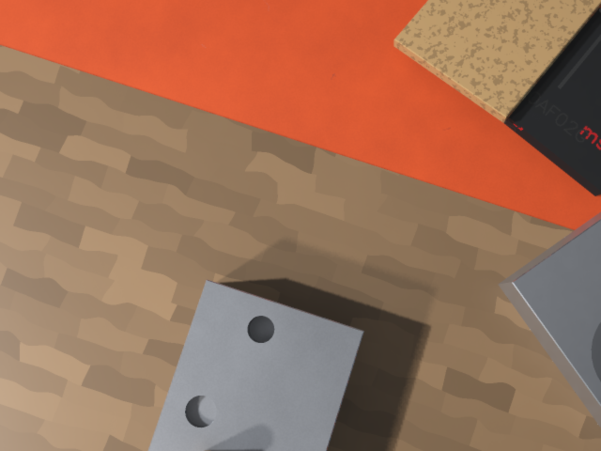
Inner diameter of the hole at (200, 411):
0.6 inches
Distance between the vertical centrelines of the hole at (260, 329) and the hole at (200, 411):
1.8 inches
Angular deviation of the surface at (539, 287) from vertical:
90 degrees
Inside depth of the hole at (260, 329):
0.6 inches
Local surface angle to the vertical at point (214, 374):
90 degrees
